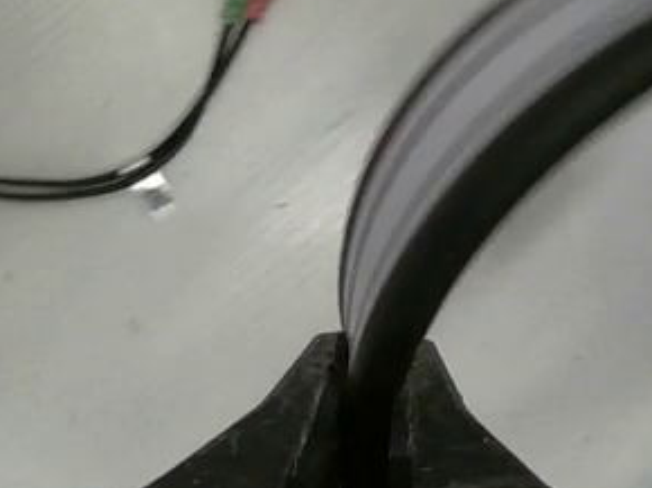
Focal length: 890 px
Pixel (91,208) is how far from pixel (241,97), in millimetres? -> 64
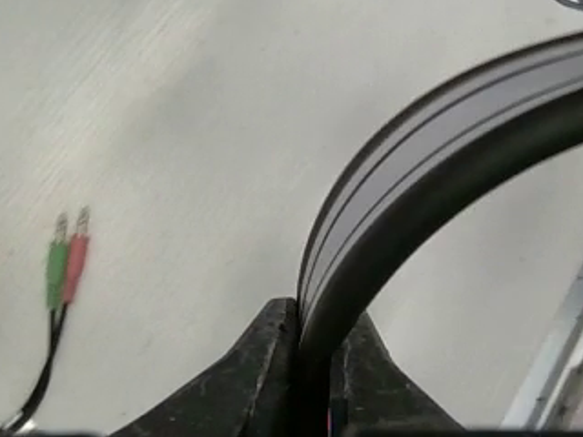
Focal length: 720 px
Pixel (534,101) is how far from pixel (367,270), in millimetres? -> 33
